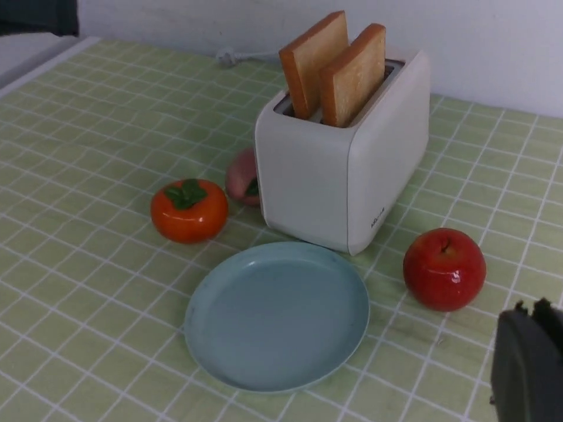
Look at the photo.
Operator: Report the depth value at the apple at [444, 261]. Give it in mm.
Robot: roughly 506mm
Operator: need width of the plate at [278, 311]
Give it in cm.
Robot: roughly 18.8cm
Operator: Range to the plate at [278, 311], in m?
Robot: roughly 0.555m
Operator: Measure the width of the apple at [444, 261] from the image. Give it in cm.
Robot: roughly 7.9cm
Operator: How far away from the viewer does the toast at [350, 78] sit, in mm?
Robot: roughly 508mm
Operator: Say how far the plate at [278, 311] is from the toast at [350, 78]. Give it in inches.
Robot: roughly 9.7in
